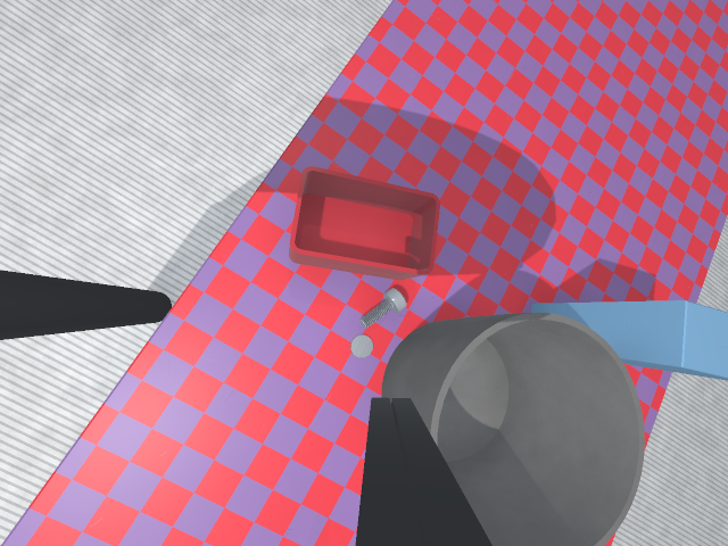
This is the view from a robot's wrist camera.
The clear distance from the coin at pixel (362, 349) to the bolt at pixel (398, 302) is 0.9 centimeters.
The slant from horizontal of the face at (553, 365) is 86 deg.
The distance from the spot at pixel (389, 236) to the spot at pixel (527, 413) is 22.0 centimeters.
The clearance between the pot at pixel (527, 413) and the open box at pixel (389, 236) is 4.6 centimeters.
